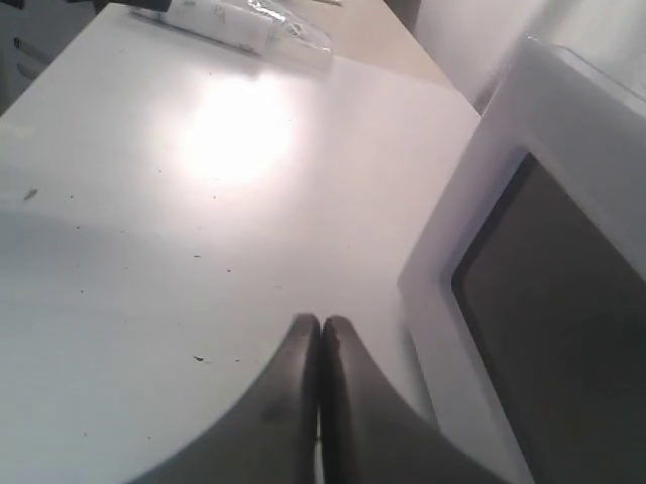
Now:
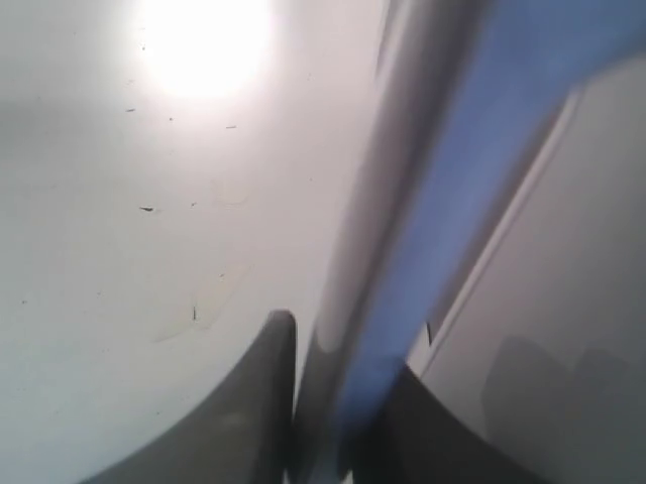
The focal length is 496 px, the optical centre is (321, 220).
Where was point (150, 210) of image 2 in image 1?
[201, 360]
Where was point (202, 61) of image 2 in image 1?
[260, 217]
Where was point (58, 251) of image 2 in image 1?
[123, 387]
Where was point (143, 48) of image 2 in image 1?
[213, 198]
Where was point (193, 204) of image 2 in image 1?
[239, 358]
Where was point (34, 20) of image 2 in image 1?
[127, 156]
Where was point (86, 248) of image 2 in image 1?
[146, 388]
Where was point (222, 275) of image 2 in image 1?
hidden
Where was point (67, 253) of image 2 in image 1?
[130, 390]
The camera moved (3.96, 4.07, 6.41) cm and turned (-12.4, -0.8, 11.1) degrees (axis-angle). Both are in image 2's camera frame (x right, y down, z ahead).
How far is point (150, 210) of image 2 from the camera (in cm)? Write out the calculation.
In image 1: (201, 360)
Lens distortion: small
With the camera's turn undone = (201, 360) rotated by (12.4, 0.8, -11.1) degrees = (231, 268)
Parallax in x = 231 - 150 = 81 px
Pixels from centre = 231 - 321 = -90 px
Depth = (focal length * move right - pixels from centre * move ahead) / parallax = (496 * 3.96 - (-90) * 6.41) / 81 = (1964.16 - (-576.9)) / 81 = 2541.06 / 81 = 31.4 cm
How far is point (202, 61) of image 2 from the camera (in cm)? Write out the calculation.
In image 1: (260, 217)
Lens distortion: small
With the camera's turn undone = (260, 217) rotated by (12.4, 0.8, -11.1) degrees = (256, 120)
Parallax in y = 120 - 61 = 59 px
Pixels from centre = 120 - 220 = -100 px
Depth = (focal length * move down - pixels from centre * move ahead) / parallax = (496 * 4.07 - (-100) * 6.41) / 59 = (2018.72 - (-641)) / 59 = 2659.72 / 59 = 45.1 cm
